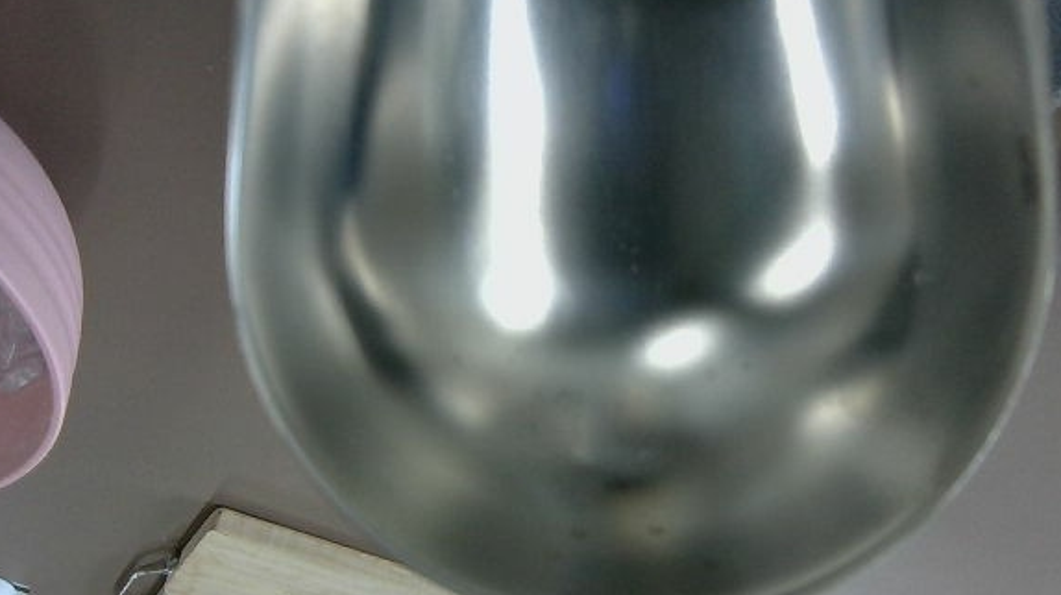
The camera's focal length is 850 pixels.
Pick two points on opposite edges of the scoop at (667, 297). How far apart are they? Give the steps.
Real size ≈ 15.2 cm
Opposite edges: (233, 297), (1047, 297)
Apparent size = 1047 − 233 = 814 px
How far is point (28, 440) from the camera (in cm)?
32.3
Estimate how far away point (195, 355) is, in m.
0.419
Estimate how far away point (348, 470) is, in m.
0.129
